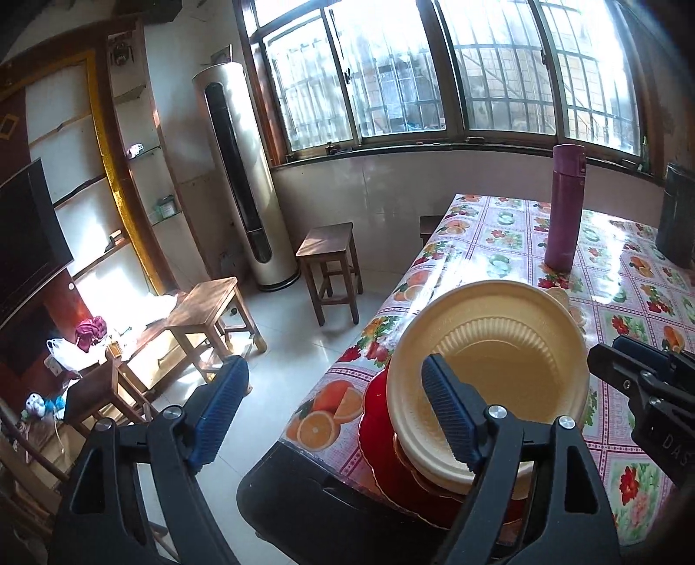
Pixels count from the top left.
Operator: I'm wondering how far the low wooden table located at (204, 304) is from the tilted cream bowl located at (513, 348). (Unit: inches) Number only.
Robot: 46.3
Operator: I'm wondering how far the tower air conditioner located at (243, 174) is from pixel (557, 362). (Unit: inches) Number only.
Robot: 72.0
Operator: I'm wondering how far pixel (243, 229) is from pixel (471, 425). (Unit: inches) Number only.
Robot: 75.8
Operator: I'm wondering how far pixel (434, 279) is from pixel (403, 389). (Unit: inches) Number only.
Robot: 10.9
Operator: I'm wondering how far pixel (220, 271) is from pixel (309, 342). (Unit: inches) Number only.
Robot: 39.1
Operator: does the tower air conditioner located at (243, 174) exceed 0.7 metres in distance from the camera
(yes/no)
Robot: yes
